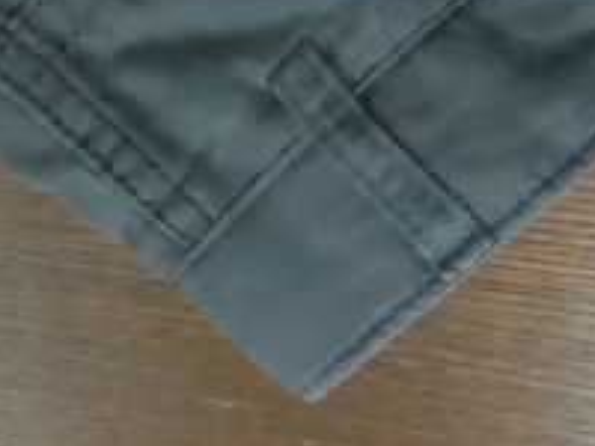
the depth at pixel [391, 361] in cm?
Answer:
21.2
How far is pixel [370, 129] from where the picture was taken in cm?
Answer:
19.6
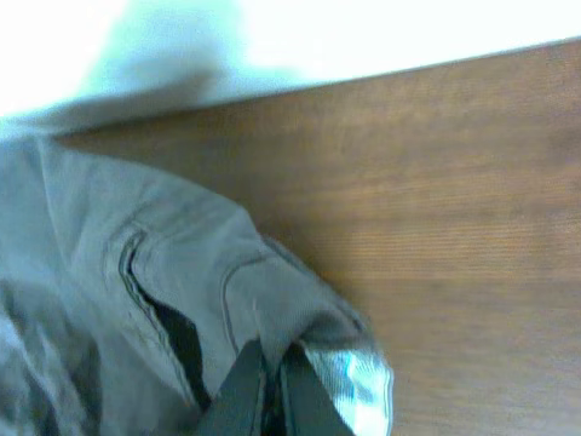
the depth at pixel [569, 355] in cm?
Answer:
22.0
How far is pixel [406, 85] from where the picture was taken in cm?
Answer:
27.8
